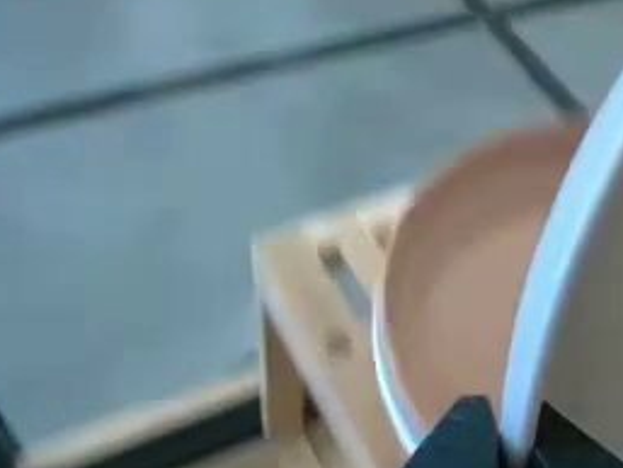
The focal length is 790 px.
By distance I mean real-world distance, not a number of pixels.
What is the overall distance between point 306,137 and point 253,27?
41.9 centimetres

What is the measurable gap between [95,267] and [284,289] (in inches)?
52.89

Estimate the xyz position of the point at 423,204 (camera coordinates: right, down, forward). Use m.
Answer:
(0.039, -0.010, 0.273)

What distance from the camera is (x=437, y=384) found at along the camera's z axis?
24.5 cm

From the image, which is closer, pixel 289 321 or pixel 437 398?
pixel 437 398

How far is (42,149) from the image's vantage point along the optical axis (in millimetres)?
1774

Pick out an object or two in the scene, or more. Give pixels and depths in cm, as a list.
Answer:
- peach plate (447, 294): 27.1 cm

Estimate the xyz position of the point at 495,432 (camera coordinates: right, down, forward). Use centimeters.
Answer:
(2.2, 2.4, 9.0)

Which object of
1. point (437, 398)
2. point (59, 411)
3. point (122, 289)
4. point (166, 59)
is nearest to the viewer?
point (437, 398)

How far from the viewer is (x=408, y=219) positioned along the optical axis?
268mm

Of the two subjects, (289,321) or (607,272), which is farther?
(289,321)

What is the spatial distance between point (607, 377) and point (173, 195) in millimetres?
1632

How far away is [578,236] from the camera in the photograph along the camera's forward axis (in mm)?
86

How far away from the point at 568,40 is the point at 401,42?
1.562ft

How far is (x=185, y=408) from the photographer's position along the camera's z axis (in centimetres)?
42.8

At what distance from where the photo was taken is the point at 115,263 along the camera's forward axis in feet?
5.190

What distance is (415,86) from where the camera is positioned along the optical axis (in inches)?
77.67

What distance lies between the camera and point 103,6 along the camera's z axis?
6.949ft
